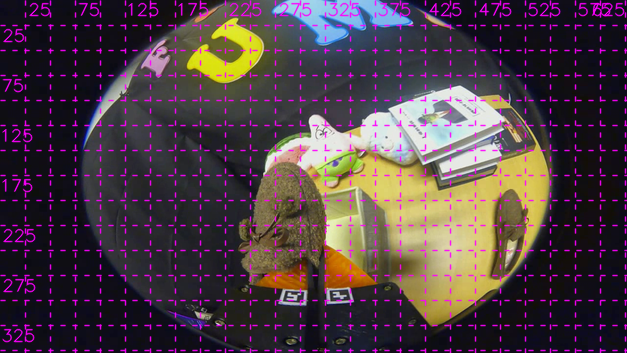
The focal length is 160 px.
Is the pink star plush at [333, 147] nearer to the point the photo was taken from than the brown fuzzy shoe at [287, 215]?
no

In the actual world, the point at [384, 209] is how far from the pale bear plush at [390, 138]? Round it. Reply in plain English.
Between the point at [384, 209] and the pale bear plush at [390, 138], the distance is 8 inches.

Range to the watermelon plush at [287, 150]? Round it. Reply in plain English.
From the viewpoint of this photo, the watermelon plush at [287, 150] is 22 inches away.

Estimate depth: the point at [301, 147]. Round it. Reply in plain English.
The scene depth at the point at [301, 147] is 21 inches.

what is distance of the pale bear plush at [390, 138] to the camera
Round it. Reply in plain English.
Measured from the camera, the pale bear plush at [390, 138] is 14 inches away.

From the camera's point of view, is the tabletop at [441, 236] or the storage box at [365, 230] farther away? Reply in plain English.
Of the storage box at [365, 230] and the tabletop at [441, 236], the one farther from the camera is the tabletop.

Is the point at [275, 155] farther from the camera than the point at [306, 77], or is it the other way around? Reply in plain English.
When the point at [275, 155] and the point at [306, 77] are compared by camera distance, the farther is the point at [275, 155].

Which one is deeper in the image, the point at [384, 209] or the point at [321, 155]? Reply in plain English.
Of the two, the point at [321, 155] and the point at [384, 209], the farther is the point at [321, 155].

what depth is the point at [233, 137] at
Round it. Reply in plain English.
The point at [233, 137] sits 27 inches from the camera.

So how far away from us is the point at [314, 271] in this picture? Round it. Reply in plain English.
The camera is separated from the point at [314, 271] by 4 inches.

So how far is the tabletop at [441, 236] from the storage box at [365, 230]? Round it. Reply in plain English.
Straight-line distance, the tabletop at [441, 236] to the storage box at [365, 230]: 9 inches.

